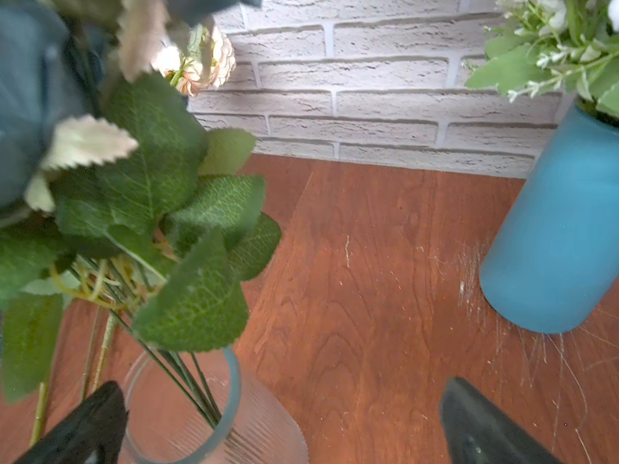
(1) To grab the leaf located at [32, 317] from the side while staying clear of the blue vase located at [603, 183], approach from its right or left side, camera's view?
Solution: left
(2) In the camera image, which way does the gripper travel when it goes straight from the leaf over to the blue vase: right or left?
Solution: right
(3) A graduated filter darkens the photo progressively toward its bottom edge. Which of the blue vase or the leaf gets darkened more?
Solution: the leaf
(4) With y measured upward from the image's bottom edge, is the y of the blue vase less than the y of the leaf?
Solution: no
